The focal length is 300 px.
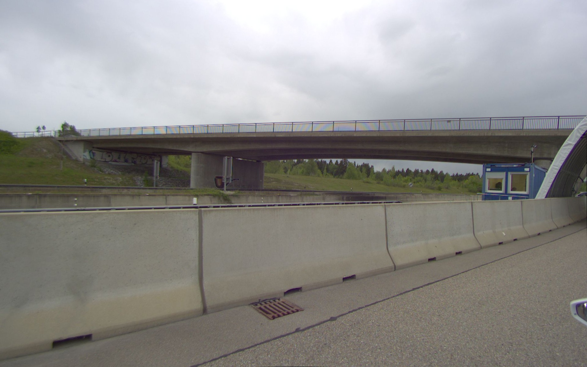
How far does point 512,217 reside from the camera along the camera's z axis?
30.7 ft

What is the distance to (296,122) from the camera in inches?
1398

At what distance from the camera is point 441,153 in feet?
118

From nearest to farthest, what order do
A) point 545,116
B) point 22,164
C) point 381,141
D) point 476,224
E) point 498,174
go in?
point 476,224 < point 498,174 < point 545,116 < point 381,141 < point 22,164

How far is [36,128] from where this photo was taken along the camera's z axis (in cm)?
6022

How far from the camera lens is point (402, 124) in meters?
30.9

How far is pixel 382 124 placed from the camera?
31659 mm

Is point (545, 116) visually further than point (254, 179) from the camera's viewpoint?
No

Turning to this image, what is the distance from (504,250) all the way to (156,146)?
1907 inches

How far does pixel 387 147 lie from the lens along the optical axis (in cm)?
3328

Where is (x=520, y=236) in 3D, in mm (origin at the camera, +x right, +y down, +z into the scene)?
(6880, 1503, 9223)

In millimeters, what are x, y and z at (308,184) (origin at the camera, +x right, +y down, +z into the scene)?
(2977, -300, 70563)

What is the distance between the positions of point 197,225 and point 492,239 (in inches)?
311

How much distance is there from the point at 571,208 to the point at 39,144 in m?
67.6

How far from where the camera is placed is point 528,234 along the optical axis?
9710 millimetres

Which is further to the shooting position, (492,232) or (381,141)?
(381,141)

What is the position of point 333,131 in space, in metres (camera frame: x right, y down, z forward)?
(4.25, -5.86, 33.66)

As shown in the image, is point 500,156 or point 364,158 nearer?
point 500,156

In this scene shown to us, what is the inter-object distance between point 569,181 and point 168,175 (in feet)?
187

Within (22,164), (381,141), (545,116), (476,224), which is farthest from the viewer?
(22,164)

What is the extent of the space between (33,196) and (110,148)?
4448 cm

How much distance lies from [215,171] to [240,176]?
4.53 metres

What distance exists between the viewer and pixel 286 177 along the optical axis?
73.3 meters
